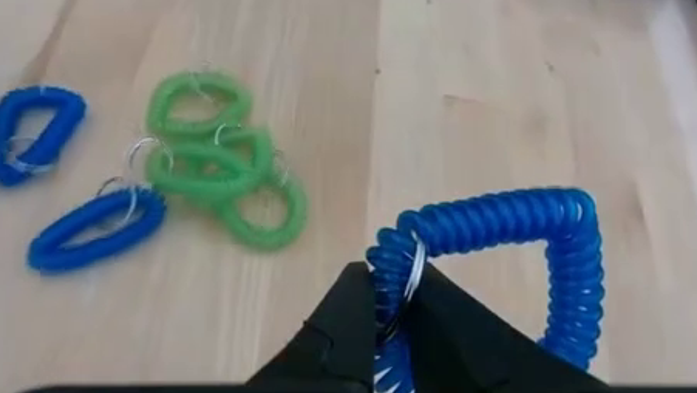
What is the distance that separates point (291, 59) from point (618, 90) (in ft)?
0.814

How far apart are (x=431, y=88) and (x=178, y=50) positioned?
6.34 inches

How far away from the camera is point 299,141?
0.947 feet

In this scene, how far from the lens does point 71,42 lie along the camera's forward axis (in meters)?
0.279

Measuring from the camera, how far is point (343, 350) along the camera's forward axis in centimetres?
6.7

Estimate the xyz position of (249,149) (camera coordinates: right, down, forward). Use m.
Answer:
(-0.053, -0.025, 0.266)

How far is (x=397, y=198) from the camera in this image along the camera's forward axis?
0.288m

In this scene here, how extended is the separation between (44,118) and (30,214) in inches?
2.12

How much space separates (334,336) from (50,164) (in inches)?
9.07

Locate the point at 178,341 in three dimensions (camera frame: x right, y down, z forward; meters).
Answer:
(-0.078, 0.066, 0.227)

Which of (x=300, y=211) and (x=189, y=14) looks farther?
(x=189, y=14)

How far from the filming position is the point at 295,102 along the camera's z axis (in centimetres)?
30.0

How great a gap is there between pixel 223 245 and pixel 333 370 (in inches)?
7.86

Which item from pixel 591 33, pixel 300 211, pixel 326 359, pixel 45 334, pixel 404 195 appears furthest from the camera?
pixel 591 33

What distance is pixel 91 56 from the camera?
0.914 feet

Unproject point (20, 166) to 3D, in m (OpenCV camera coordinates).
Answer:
(-0.158, -0.014, 0.236)

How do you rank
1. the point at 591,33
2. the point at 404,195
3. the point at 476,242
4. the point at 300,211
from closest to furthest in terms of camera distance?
the point at 476,242 < the point at 300,211 < the point at 404,195 < the point at 591,33

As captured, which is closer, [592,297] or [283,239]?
[592,297]

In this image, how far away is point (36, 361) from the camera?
0.686 feet

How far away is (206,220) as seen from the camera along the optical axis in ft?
0.837

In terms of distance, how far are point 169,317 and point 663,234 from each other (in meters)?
0.306

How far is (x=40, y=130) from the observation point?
252mm

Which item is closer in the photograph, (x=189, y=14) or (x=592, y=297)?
(x=592, y=297)
